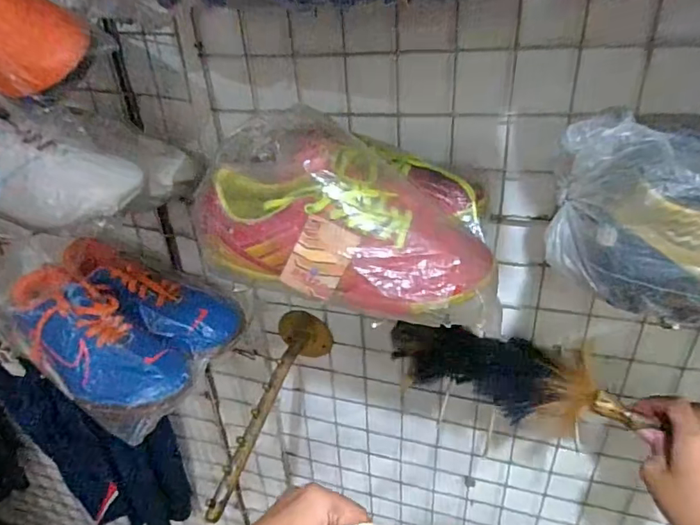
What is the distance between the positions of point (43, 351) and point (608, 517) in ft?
2.41

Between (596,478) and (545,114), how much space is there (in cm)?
47.9

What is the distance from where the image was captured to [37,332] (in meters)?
0.52

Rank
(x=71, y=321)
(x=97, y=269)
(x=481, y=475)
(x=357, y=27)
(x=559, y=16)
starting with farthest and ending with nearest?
(x=481, y=475), (x=97, y=269), (x=71, y=321), (x=357, y=27), (x=559, y=16)

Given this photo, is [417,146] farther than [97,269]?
No

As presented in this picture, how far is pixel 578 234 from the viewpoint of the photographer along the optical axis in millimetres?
315

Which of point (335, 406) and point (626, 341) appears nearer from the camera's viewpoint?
point (626, 341)

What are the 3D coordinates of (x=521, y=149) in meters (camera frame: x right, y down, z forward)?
(0.155, -0.102, 0.440)

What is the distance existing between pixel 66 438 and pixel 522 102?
94.5cm

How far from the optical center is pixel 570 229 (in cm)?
32.2

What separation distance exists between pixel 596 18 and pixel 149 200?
15.84 inches

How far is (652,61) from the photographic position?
1.228ft

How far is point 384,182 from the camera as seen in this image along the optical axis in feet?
1.33

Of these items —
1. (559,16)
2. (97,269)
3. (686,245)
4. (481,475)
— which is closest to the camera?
(686,245)

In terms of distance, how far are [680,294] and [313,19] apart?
358 millimetres

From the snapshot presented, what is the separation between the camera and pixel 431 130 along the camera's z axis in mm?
455

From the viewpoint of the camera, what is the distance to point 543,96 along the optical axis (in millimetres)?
410

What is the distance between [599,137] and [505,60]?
0.435ft

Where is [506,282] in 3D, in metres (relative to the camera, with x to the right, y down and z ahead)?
(0.166, 0.021, 0.517)

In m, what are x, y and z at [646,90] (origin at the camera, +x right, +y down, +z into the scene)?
(0.235, -0.136, 0.386)

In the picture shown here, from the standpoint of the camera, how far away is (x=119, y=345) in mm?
497

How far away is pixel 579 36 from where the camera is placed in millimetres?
381
